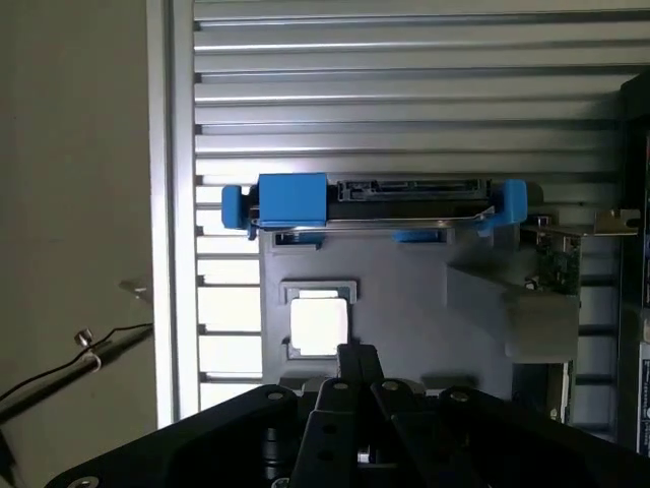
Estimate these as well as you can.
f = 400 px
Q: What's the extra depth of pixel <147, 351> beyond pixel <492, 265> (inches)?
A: 35.1
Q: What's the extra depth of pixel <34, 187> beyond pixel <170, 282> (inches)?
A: 34.4
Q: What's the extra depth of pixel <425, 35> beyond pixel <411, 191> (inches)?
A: 5.8
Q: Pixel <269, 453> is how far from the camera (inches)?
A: 4.0
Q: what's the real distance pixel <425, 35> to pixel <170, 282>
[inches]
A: 10.8
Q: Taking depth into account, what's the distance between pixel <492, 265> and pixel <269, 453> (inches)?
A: 9.7
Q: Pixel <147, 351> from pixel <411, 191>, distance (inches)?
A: 48.3
